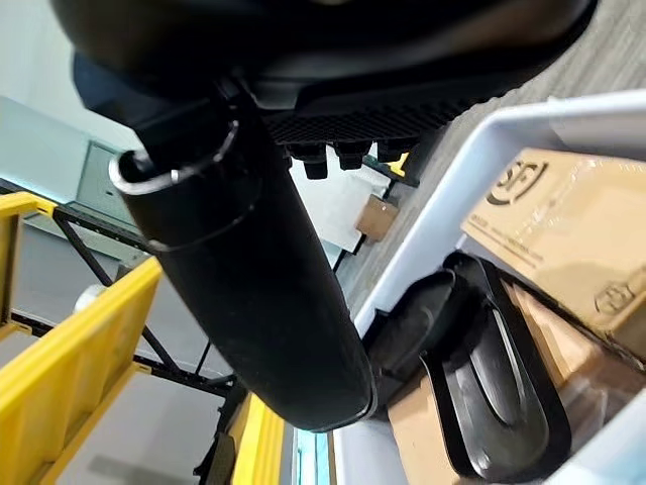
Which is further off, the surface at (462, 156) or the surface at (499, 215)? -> the surface at (462, 156)
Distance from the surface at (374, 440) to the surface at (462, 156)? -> 48cm
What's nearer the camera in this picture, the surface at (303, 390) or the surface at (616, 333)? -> the surface at (303, 390)
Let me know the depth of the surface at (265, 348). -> 7cm
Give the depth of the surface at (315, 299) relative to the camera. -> 7cm
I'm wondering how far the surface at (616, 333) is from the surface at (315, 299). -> 29cm
